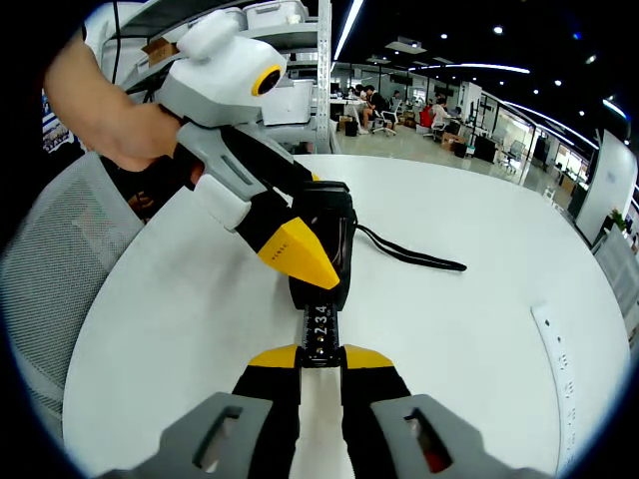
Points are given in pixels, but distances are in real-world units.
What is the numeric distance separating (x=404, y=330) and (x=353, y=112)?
4.247m

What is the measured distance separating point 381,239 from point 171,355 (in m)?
0.241

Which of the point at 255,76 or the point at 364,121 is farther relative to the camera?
the point at 364,121

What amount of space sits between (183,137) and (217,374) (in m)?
0.166

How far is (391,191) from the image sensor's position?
1.108 feet

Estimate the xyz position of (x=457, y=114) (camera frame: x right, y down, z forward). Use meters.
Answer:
(3.283, -3.229, 3.622)

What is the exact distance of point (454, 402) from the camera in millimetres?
103

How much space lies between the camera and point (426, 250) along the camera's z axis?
22.8 cm

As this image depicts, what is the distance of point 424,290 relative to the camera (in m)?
0.185

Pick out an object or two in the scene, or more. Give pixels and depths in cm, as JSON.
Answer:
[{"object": "tape measure", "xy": [324, 235], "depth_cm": 13.9}]

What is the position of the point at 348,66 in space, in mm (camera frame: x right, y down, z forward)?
(692, -4882, 4145)

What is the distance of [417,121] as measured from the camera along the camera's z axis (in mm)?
4206

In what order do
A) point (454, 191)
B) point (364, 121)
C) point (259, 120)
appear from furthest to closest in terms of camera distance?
point (364, 121) → point (259, 120) → point (454, 191)

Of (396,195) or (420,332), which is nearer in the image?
(420,332)

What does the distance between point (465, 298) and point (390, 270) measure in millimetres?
87

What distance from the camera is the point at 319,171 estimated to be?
1.299 ft

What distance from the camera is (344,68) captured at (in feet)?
13.425

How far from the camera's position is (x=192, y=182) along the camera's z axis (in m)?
0.105
